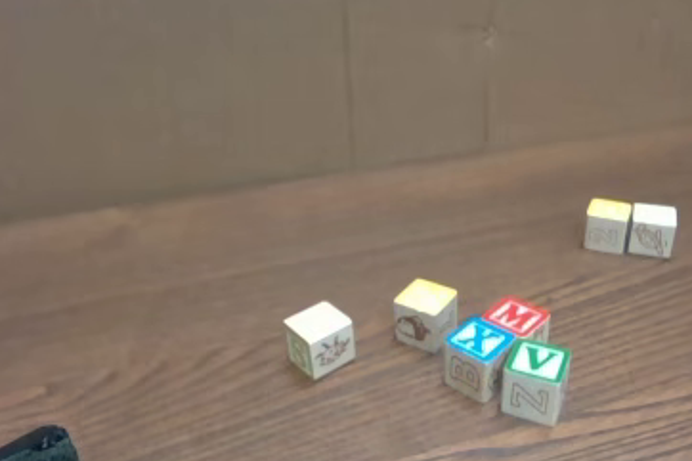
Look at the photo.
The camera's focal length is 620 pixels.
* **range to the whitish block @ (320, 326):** 36.2 cm
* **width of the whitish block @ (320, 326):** 4.2 cm
